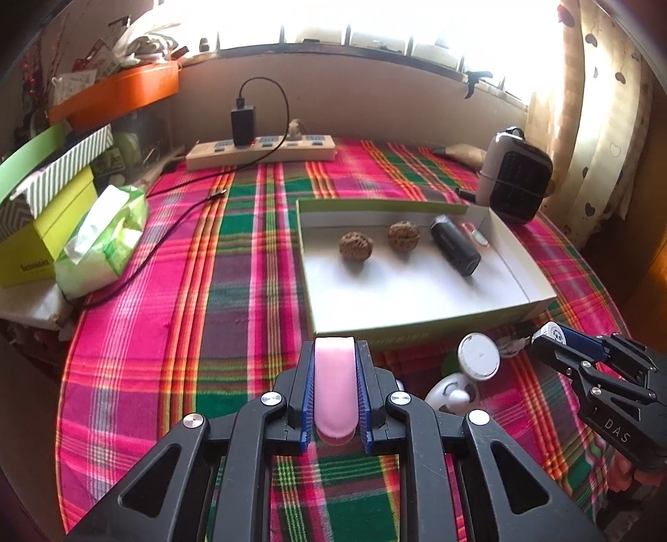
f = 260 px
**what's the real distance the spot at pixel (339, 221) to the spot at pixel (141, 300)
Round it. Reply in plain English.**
Taking depth into account, the spot at pixel (339, 221) and the spot at pixel (141, 300) are 21 cm apart.

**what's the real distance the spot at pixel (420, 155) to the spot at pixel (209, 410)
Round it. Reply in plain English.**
Taking depth into account, the spot at pixel (420, 155) and the spot at pixel (209, 410) are 56 cm apart.

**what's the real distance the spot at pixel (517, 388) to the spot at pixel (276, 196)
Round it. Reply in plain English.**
Taking depth into account, the spot at pixel (517, 388) and the spot at pixel (276, 196) are 33 cm apart.

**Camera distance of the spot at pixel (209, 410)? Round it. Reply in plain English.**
The spot at pixel (209, 410) lies at roughly 14 cm from the camera.

